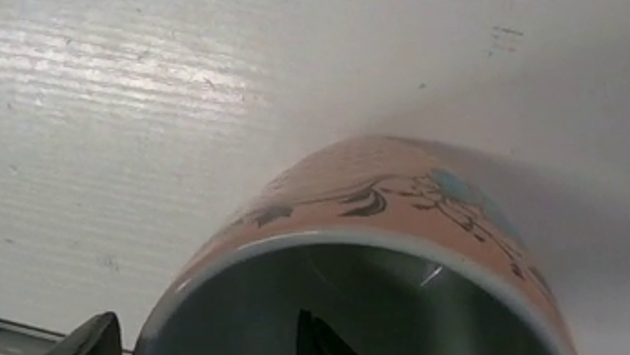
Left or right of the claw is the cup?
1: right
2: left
1: right
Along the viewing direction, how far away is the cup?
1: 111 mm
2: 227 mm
1: 111 mm
